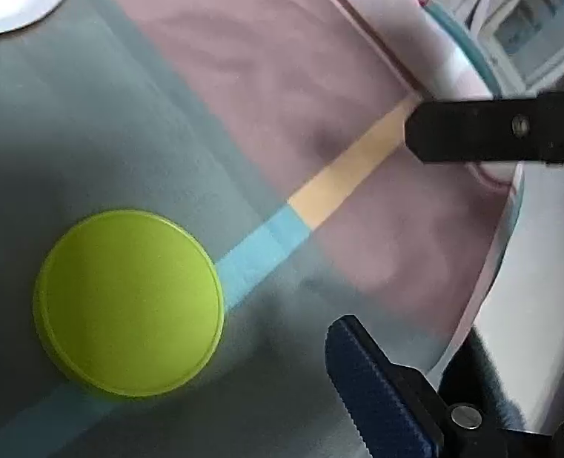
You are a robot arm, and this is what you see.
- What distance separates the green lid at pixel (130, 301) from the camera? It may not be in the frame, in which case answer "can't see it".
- The camera sees the green lid at pixel (130, 301) at a depth of 4.7 inches.
